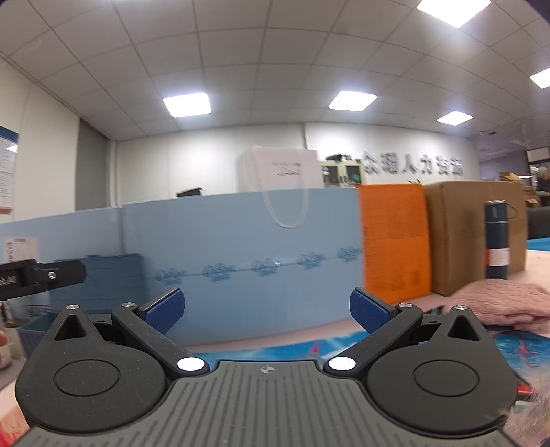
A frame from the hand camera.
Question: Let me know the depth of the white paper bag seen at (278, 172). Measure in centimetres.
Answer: Around 49.9 cm.

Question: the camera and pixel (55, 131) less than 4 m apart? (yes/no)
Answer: yes

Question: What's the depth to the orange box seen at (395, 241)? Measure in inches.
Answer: Looks like 21.7 in.

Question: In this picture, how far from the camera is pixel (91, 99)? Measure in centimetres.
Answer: Around 232.4 cm.

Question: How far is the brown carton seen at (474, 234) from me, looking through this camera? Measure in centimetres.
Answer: Maybe 49.0 cm.

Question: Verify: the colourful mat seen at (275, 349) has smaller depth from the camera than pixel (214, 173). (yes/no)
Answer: yes

